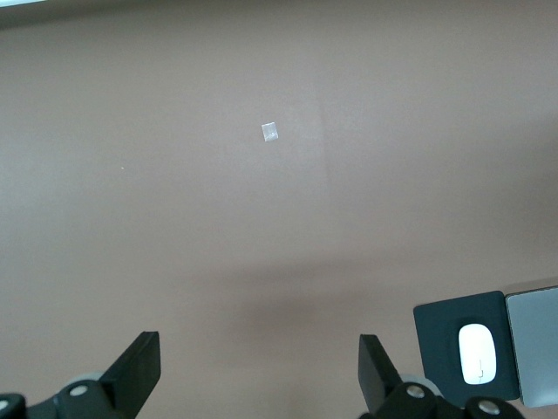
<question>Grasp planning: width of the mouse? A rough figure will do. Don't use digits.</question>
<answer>six centimetres</answer>
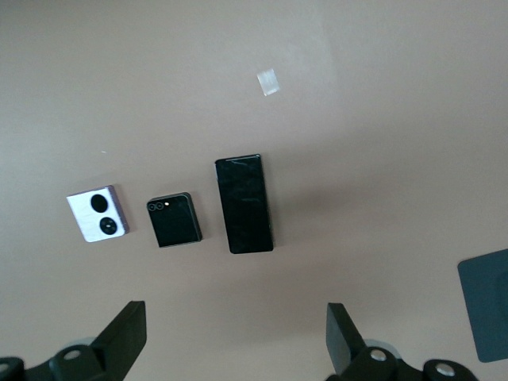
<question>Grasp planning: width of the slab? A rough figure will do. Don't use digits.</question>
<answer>seven centimetres</answer>
